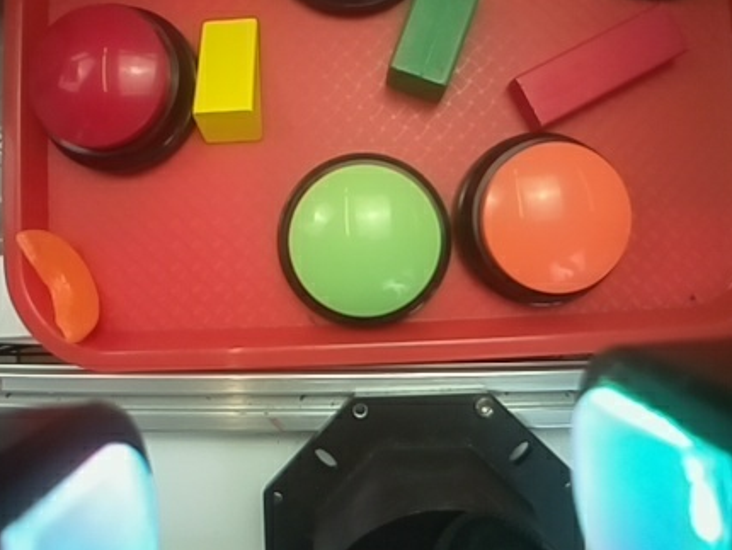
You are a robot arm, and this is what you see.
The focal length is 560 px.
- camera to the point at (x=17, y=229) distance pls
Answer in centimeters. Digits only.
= 27.6
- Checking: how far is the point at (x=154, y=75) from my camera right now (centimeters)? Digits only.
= 26.0
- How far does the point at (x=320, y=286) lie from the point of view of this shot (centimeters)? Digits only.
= 26.3
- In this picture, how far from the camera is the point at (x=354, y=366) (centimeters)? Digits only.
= 28.4
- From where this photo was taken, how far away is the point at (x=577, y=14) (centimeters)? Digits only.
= 29.1
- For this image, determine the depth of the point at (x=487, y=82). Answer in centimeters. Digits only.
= 29.1
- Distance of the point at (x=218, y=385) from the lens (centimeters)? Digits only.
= 28.4
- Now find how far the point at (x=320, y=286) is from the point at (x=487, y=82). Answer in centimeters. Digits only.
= 14.0
